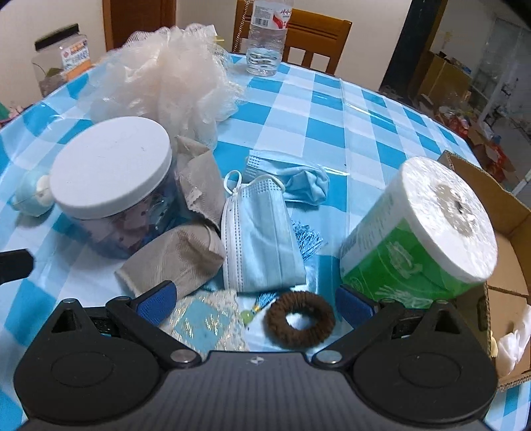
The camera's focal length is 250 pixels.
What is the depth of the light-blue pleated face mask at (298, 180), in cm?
22.9
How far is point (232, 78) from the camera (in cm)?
38.0
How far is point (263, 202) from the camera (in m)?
0.18
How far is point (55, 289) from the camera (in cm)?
14.8
